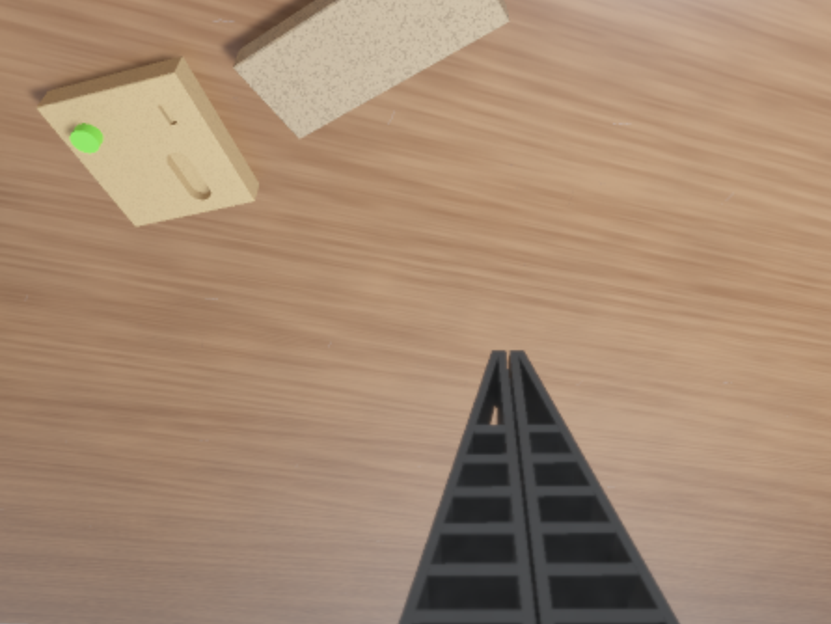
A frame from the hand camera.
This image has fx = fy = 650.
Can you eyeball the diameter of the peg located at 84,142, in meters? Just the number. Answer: 0.013
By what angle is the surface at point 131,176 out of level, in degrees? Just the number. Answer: 0
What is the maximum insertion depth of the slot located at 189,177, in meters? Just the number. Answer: 0.006
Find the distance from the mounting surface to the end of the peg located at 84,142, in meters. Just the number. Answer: 0.006
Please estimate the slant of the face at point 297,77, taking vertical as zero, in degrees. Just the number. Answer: 90
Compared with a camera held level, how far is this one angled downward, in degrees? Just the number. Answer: 39
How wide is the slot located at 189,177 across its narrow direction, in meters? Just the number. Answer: 0.012
